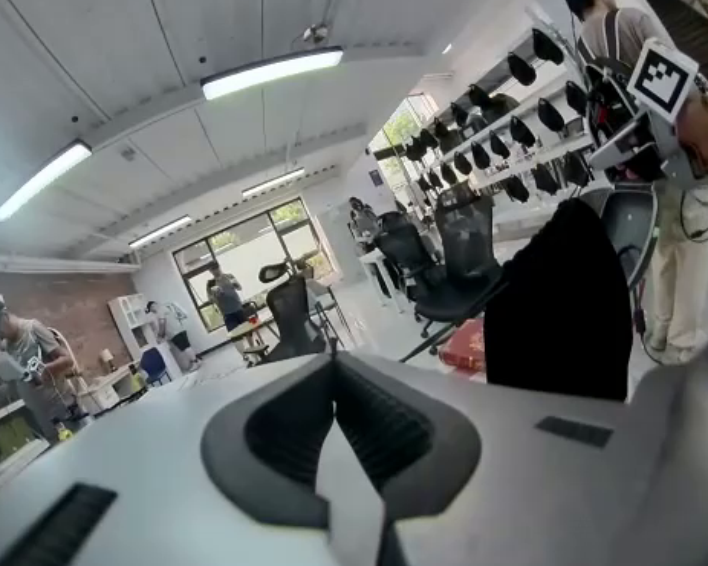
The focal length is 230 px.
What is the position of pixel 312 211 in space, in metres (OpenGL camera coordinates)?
(-0.864, 1.498, -4.629)

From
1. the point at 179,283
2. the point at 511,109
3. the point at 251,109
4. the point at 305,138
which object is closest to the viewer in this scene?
the point at 511,109

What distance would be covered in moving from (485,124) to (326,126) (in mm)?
2460

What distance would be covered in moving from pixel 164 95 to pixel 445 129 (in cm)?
264.9

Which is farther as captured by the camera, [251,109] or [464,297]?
[251,109]

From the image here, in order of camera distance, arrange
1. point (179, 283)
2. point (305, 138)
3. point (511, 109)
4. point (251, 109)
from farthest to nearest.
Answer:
point (179, 283) → point (305, 138) → point (251, 109) → point (511, 109)

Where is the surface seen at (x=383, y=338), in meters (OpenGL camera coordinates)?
(0.303, -0.582, -2.420)

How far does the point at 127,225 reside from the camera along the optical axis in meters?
2.512

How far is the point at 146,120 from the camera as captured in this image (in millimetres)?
1081

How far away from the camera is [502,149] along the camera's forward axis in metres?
1.564

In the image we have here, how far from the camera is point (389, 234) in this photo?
1843 mm

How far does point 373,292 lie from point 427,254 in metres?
2.268

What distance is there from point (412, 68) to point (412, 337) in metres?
3.374

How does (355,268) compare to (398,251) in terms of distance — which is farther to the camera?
(355,268)

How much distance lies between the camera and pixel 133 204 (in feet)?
7.545

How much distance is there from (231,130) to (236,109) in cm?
38.7

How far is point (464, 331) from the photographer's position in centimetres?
69.5

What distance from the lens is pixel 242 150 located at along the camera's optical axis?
8.738ft

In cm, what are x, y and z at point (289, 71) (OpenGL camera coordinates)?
(-46.6, 162.2, -126.9)

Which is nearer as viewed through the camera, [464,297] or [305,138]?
[464,297]

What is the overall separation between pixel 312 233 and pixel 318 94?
2842 mm

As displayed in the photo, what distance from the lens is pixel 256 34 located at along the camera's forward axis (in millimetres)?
1037

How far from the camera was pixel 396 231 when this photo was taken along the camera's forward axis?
1769mm
